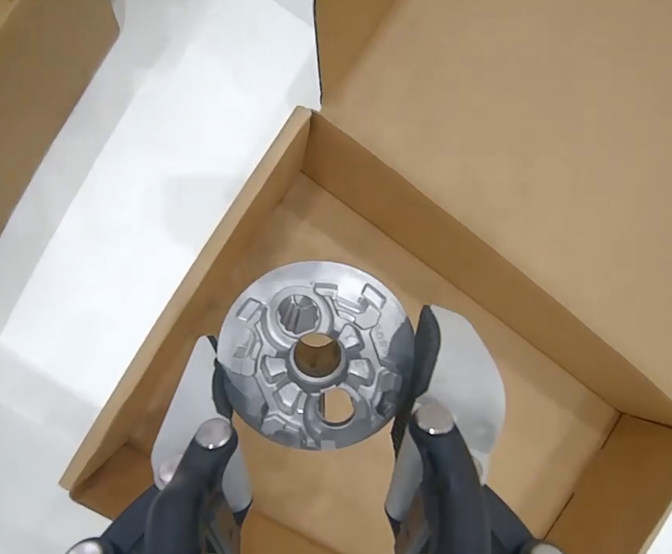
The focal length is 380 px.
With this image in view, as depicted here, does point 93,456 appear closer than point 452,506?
No

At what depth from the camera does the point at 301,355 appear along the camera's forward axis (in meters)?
0.111

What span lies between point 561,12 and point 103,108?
0.239 m

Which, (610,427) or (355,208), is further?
(610,427)

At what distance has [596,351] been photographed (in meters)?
0.219

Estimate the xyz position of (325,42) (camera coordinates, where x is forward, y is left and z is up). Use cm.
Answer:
(14.4, 0.4, 8.5)

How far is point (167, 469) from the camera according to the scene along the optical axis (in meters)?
0.080

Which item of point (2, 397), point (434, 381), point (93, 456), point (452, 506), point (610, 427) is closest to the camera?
point (452, 506)

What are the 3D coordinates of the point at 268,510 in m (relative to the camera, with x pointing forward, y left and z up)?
(0.232, 0.045, -0.153)

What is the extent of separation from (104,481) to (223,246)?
13.5 centimetres

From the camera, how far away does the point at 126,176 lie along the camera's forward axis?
0.748 feet

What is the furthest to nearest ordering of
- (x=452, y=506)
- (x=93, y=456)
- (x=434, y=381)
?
(x=93, y=456) > (x=434, y=381) > (x=452, y=506)

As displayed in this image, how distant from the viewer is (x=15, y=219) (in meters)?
0.216

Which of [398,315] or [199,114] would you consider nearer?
[398,315]

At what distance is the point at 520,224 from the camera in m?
0.189

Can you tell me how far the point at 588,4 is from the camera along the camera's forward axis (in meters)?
0.159

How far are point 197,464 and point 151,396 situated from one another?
16.7cm

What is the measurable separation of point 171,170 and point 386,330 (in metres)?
0.185

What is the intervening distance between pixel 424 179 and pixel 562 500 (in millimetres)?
270

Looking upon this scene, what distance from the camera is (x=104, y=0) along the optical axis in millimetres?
197

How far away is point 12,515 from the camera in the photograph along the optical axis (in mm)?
212

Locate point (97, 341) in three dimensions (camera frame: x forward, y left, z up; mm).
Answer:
(224, 145, -40)

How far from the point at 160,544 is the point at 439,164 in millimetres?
175
